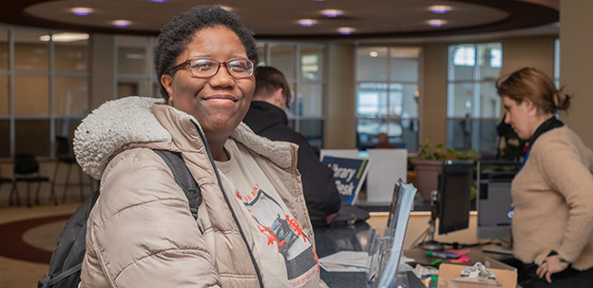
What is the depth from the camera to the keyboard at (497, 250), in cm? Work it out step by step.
Opposite edges: (482, 247), (512, 251)
Real span parallel to the image plane ≈ 17.3 cm
Span in pixels = √((512 − 482)² + (251 − 247)²) = 30 px
Focal length ≈ 670 px
Distance from the camera = focal length × real span / span in pixels = 670 × 17.3 / 30 = 386.4 cm
